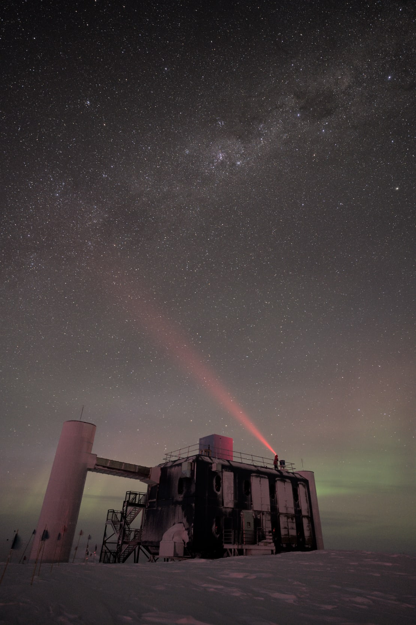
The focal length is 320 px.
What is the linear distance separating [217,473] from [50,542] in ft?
41.8

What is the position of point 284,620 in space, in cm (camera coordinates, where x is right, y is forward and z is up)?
(141, 596, -566)

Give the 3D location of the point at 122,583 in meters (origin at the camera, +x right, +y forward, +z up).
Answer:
(-2.44, 9.27, -7.75)

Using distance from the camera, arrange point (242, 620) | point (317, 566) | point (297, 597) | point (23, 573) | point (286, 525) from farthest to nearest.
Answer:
point (286, 525) > point (317, 566) > point (23, 573) > point (297, 597) > point (242, 620)

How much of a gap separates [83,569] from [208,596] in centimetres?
769

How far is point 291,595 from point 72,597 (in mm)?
5203

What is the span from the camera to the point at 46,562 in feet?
67.9

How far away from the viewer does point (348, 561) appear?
16281 millimetres

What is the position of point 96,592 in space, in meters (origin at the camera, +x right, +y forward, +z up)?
(-2.73, 7.96, -6.88)

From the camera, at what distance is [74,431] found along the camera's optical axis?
2498cm

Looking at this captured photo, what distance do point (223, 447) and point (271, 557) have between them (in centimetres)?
1507

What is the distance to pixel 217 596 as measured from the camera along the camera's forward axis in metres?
7.79

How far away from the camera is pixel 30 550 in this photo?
22.0 m

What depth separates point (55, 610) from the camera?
6.24 meters

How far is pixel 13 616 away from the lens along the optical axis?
18.9 feet

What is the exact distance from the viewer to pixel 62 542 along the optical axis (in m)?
21.7

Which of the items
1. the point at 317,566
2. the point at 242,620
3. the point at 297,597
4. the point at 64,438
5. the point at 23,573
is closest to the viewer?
the point at 242,620

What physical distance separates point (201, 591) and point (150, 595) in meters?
1.47

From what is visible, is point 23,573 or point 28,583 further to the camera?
point 23,573

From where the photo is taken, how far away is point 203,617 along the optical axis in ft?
19.9

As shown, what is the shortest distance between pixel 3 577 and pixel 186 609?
6.27 meters

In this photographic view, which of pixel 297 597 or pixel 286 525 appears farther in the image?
pixel 286 525

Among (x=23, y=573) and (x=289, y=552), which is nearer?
(x=23, y=573)
